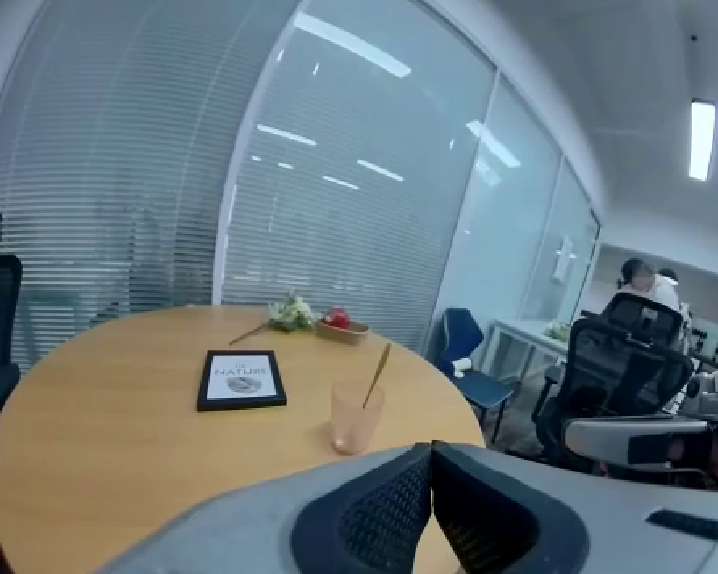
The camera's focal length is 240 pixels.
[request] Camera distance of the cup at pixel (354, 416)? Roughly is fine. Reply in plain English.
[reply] That's 0.31 metres.
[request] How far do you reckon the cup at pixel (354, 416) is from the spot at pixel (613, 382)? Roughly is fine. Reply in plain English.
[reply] I'd say 1.01 metres.
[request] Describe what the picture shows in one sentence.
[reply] Seen from above a dark two-fingered gripper, a wooden table holds a black-framed print, a pinkish cup with a utensil in it, a bunch of pale flowers and a basket with something red, with glass walls, blinds and office chairs behind.
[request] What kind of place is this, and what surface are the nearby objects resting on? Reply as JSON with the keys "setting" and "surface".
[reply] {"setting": "office with glass partitions", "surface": "light wooden table"}
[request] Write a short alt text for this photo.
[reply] A robot gripper faces a round wooden table holding a framed print, a cup, flowers and a small basket in an office.
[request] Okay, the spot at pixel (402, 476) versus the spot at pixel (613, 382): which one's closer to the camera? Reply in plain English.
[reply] Should be the spot at pixel (402, 476).
